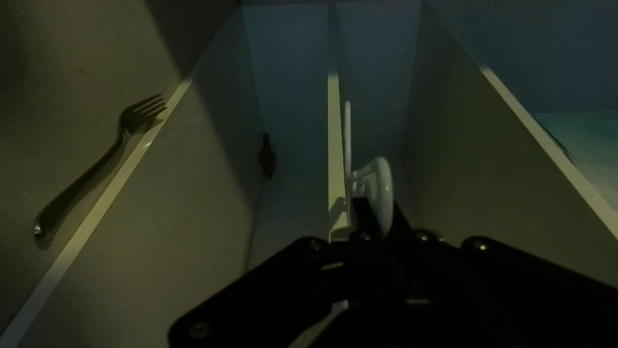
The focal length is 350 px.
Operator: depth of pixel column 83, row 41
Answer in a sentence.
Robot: The range from the camera to pixel column 83, row 41 is 27.5 cm.
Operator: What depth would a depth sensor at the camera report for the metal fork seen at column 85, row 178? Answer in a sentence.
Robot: From the viewpoint of this photo, the metal fork seen at column 85, row 178 is 27.1 cm away.
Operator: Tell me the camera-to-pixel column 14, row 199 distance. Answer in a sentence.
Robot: The distance between the lens and pixel column 14, row 199 is 21.3 cm.
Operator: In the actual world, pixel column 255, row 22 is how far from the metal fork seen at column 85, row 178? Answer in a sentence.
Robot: A string stretched from pixel column 255, row 22 to the metal fork seen at column 85, row 178 would measure 57.4 cm.
